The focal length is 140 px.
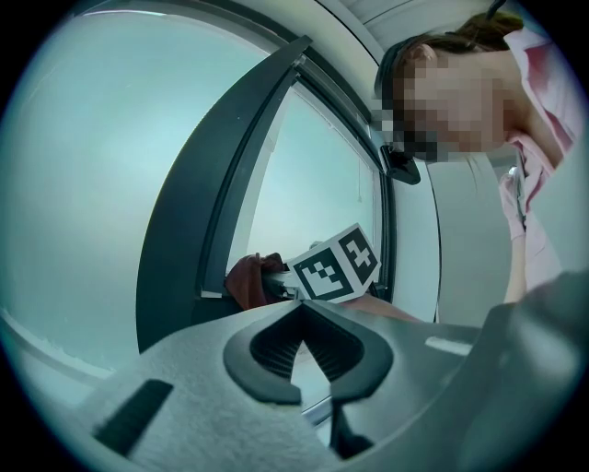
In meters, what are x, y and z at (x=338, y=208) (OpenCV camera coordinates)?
(0.158, -0.099, 0.520)

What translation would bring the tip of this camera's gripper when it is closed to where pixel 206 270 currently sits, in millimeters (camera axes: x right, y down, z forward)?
(-138, -1, 67)

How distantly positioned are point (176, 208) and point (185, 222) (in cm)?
2.1

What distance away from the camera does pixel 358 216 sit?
0.623 m

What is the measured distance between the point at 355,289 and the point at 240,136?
0.261m

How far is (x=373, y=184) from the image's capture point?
0.757m

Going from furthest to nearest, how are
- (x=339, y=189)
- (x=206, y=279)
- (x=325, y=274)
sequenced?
(x=339, y=189), (x=206, y=279), (x=325, y=274)

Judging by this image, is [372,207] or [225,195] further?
[372,207]

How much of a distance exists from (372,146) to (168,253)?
0.926 metres

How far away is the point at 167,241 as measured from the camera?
5.10 inches

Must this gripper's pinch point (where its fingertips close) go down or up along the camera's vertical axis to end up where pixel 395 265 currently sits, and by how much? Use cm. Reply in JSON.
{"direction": "down", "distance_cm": 12.7}

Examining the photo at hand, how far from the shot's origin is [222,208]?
0.626 feet

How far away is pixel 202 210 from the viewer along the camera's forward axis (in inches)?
6.15

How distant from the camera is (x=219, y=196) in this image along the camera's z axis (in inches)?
6.92

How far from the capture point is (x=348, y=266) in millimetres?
129

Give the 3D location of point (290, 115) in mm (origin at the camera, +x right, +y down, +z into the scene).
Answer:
(-23, -399, 384)

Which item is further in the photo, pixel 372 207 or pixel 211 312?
pixel 372 207

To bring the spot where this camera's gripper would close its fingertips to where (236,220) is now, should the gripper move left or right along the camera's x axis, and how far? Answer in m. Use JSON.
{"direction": "left", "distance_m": 0.106}

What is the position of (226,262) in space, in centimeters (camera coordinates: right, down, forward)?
(-10.9, 4.3, 20.1)

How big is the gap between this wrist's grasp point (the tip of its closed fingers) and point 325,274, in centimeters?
3.7

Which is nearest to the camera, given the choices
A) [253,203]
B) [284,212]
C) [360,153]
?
[253,203]

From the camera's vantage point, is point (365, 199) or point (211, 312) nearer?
point (211, 312)

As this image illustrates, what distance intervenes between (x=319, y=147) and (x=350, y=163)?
0.700ft

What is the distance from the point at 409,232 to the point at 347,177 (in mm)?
528

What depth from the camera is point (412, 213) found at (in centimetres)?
71.2

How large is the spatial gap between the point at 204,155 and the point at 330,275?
21.9 cm

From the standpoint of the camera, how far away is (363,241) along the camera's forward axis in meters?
0.150
